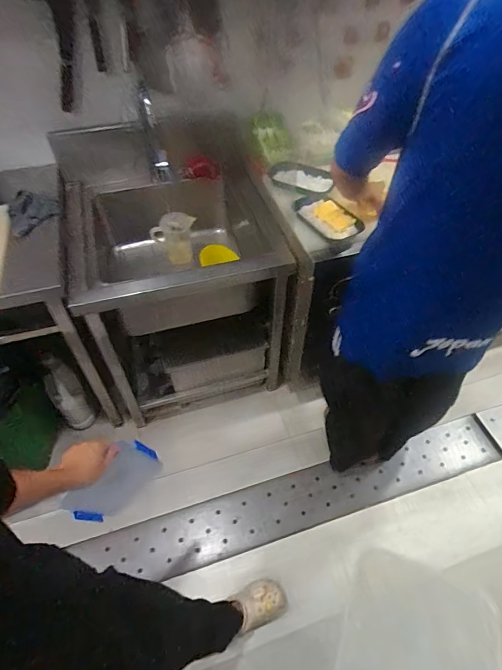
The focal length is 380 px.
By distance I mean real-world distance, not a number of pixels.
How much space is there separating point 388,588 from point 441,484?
1.443ft

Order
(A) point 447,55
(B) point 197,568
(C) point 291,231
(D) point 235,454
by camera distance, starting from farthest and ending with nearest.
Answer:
(D) point 235,454 > (B) point 197,568 > (C) point 291,231 > (A) point 447,55

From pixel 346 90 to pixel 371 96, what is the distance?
0.90 meters

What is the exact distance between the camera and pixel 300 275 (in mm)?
1125

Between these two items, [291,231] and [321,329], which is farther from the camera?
[321,329]

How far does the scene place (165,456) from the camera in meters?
1.49

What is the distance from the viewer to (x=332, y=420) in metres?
1.43

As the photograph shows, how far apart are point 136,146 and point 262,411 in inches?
43.32

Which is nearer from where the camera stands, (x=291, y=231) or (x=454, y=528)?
(x=291, y=231)

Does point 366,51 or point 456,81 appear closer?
point 456,81

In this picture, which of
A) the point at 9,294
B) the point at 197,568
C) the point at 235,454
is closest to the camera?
the point at 9,294

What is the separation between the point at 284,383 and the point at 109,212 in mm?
997

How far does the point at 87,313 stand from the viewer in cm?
104.2

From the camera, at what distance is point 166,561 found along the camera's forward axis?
128.3cm

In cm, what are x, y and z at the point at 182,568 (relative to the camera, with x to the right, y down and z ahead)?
(-23.0, 78.1, 127.7)

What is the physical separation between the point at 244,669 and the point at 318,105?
1875mm

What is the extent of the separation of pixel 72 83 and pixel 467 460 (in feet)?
6.12

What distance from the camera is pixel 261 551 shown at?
1.31m

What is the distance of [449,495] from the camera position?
4.602 feet

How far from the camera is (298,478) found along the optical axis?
144.6 cm

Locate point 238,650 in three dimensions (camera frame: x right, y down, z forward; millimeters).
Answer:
(-39, 946, 1144)

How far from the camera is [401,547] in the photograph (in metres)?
1.28

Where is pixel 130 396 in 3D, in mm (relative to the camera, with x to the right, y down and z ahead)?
(-474, 243, 1503)
